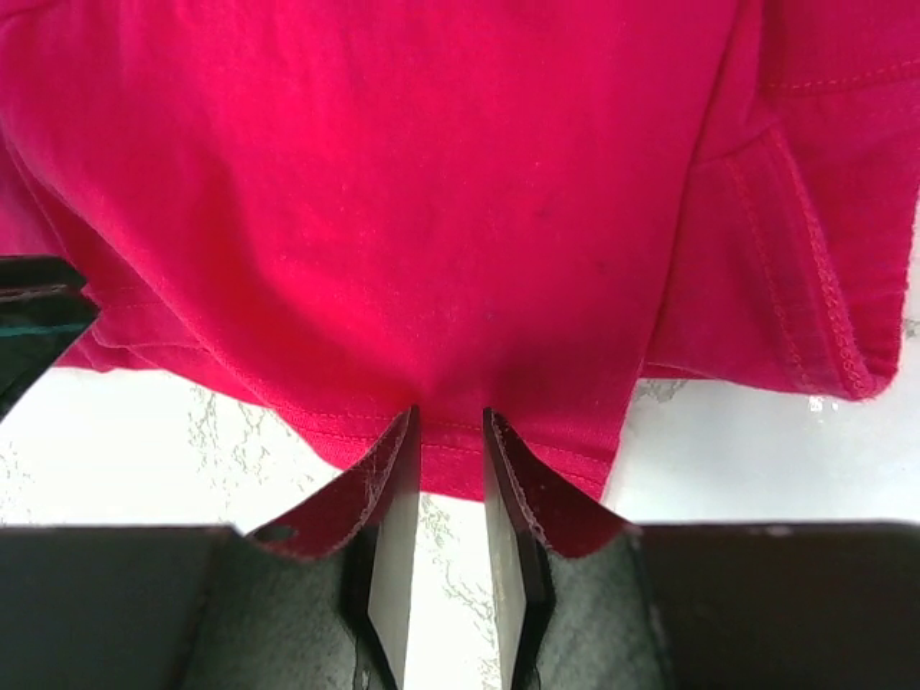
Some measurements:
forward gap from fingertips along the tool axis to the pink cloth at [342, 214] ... 3.7 centimeters
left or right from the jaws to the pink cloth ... left
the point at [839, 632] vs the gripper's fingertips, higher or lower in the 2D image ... lower
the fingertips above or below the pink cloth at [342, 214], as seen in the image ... below
